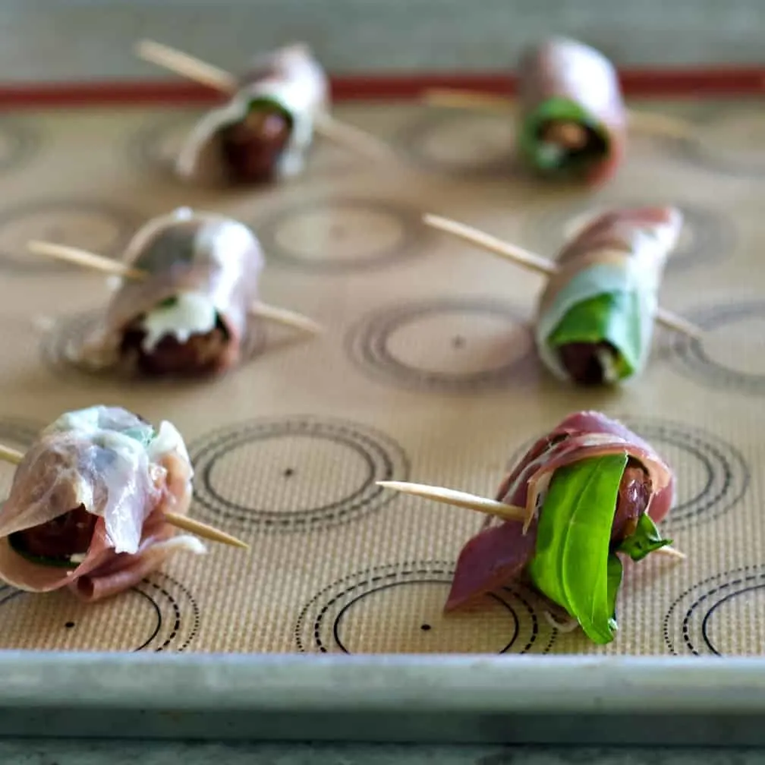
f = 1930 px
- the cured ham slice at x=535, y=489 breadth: 4.1 centimetres
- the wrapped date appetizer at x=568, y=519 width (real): 3.9 centimetres
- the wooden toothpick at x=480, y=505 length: 6.2 centimetres
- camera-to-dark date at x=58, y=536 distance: 39.0 centimetres
